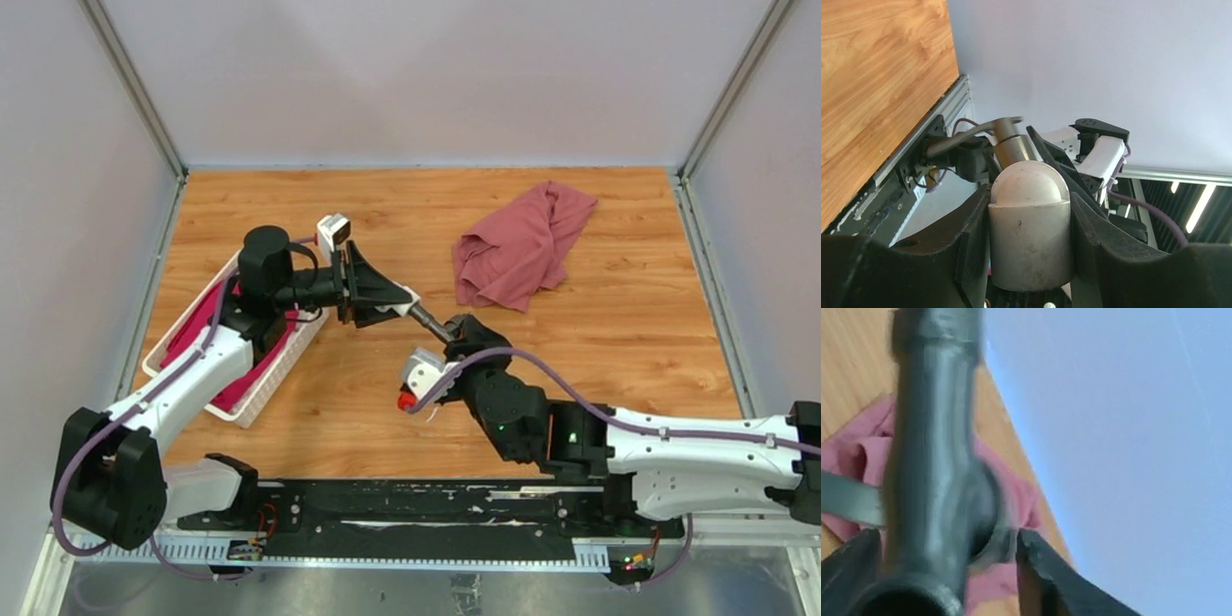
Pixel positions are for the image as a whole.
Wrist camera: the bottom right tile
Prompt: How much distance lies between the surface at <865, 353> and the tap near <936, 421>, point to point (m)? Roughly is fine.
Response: 0.44

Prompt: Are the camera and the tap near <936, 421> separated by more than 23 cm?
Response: no

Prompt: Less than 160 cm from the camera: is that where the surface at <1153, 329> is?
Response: yes

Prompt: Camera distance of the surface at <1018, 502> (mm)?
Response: 616

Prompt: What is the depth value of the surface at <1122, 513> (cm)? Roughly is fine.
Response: 78

